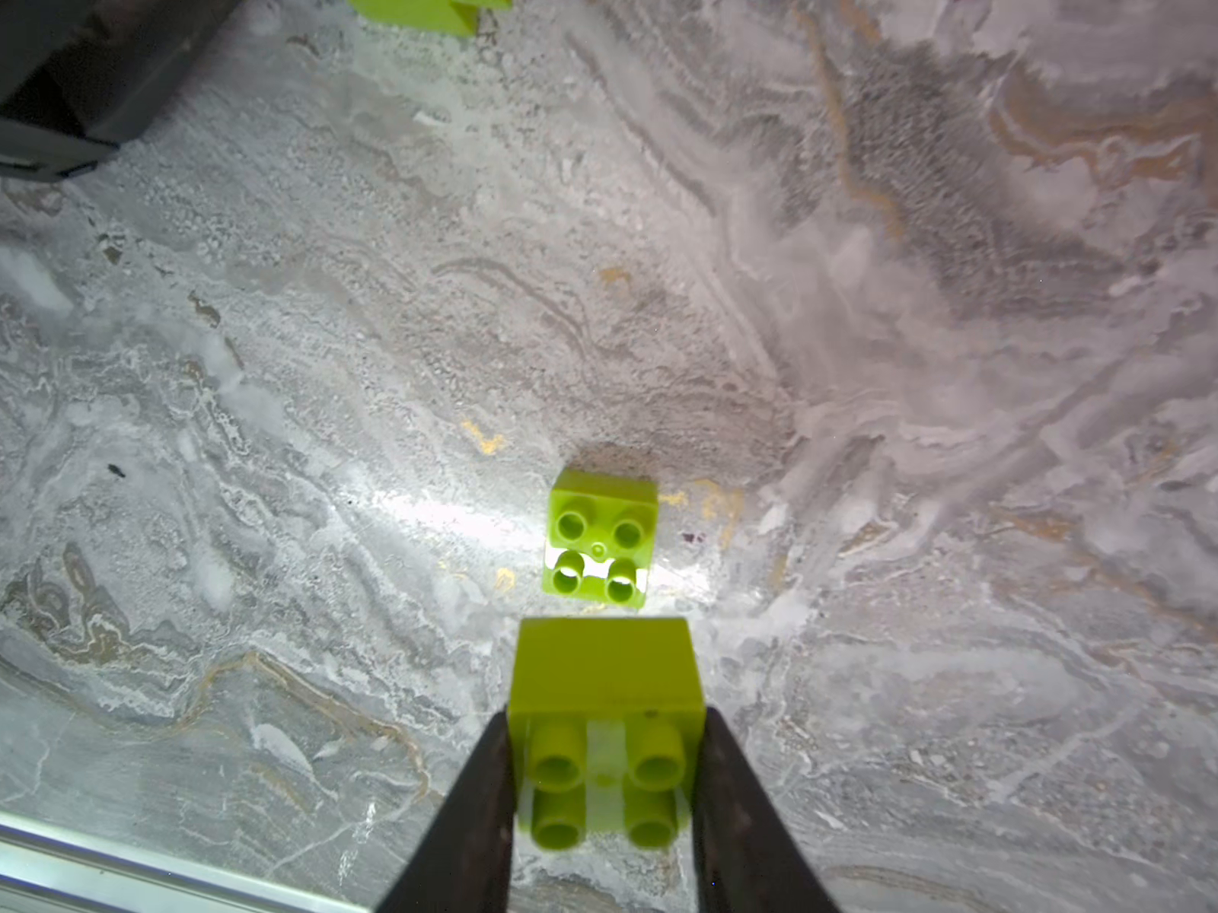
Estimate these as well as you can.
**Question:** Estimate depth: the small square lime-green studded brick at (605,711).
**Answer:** 8.1 cm

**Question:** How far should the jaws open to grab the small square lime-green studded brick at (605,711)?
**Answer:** 3.1 cm

